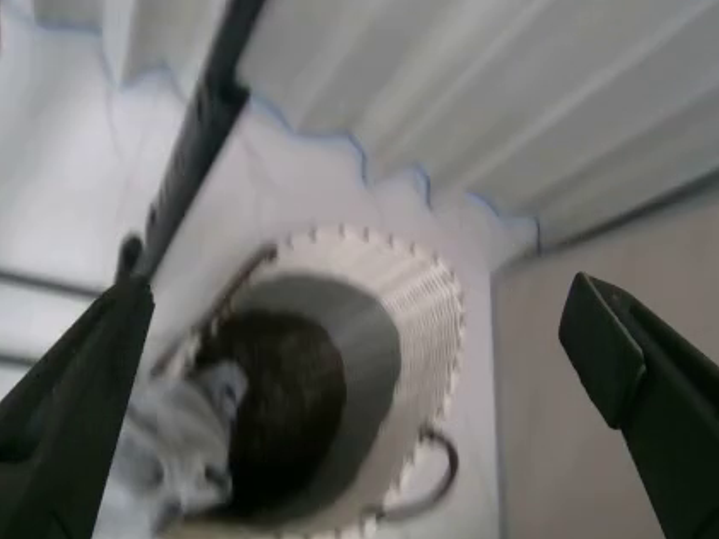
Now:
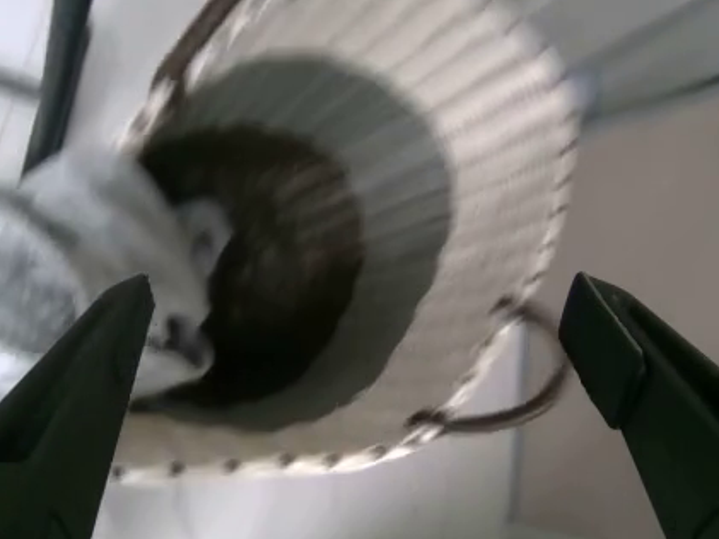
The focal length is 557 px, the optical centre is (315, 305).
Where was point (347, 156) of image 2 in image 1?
[329, 323]
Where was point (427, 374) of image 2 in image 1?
[378, 480]
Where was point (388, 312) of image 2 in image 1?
[361, 435]
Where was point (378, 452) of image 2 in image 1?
[335, 532]
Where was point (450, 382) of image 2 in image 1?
[388, 486]
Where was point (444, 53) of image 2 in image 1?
[376, 264]
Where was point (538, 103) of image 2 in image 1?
[441, 288]
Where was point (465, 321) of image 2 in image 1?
[401, 441]
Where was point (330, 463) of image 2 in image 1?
out of view
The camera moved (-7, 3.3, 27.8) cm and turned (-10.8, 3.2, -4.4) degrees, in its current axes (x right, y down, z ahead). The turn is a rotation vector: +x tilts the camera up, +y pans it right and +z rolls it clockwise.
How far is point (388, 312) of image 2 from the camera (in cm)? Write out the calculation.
In image 1: (361, 435)
Lens distortion: small
Without the rotation = (361, 435) rotated by (10.8, -3.2, 4.4) degrees = (323, 329)
Disparity in x = 323 - 388 = -65 px
Pixels from centre = 323 - 315 = 8 px
Depth = (focal length * move right - pixels from centre * move ahead) / disparity = (557 * (-7) - 8 * 27.8) / (-65) = (-3899 - 222.4) / (-65) = -4121.4 / (-65) = 63.4 cm
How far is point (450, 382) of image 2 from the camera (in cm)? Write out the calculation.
In image 1: (388, 486)
Lens distortion: small
Without the rotation = (388, 486) rotated by (10.8, -3.2, 4.4) degrees = (345, 378)
Disparity in x = 345 - 450 = -105 px
Pixels from centre = 345 - 315 = 30 px
Depth = (focal length * move right - pixels from centre * move ahead) / disparity = (557 * (-7) - 30 * 27.8) / (-105) = (-3899 - 834) / (-105) = -4733 / (-105) = 45.1 cm
